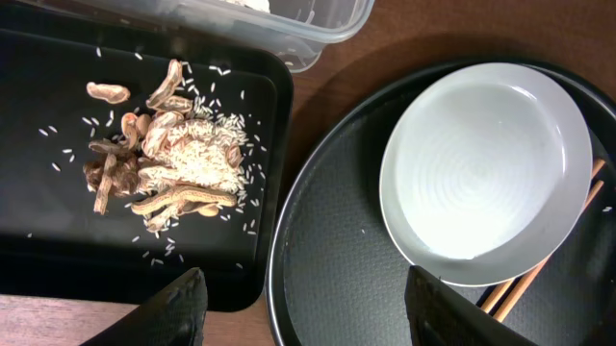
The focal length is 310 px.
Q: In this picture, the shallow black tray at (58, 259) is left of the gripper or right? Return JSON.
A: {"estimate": "left"}
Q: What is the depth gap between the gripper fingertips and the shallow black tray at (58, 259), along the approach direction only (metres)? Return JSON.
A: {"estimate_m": 0.120}
